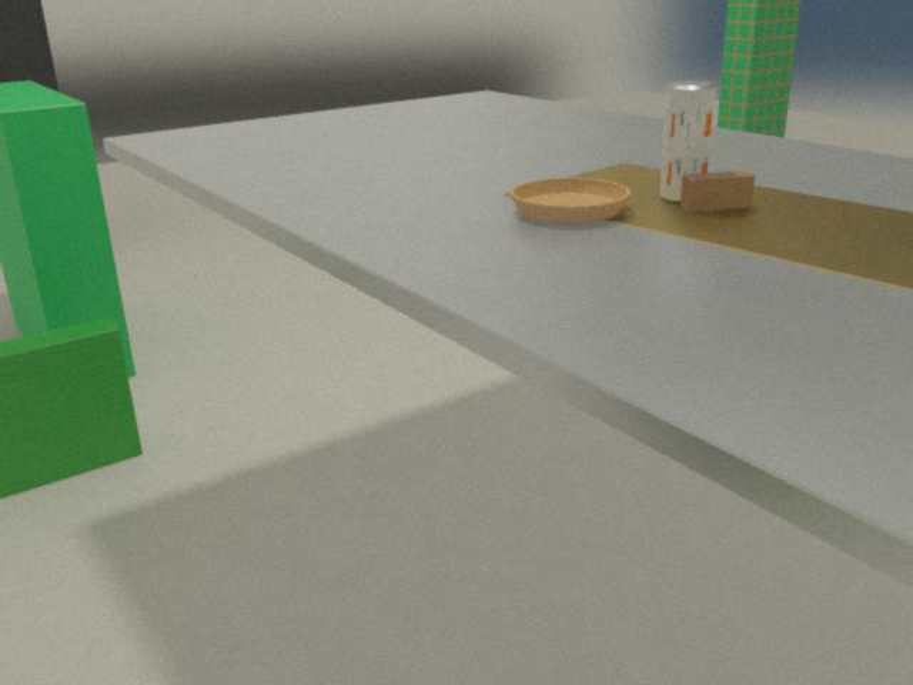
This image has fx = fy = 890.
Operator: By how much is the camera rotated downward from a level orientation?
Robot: 23°
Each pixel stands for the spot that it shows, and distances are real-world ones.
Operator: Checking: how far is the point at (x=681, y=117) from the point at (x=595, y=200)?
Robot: 132 millimeters
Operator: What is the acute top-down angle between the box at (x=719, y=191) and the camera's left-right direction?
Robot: 10°
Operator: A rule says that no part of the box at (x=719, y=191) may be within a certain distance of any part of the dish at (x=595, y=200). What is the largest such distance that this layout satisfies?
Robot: 60 millimeters
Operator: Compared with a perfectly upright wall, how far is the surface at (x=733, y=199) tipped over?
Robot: 0°
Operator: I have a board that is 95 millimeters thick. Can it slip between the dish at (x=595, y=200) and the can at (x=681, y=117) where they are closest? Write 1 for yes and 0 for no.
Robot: 0
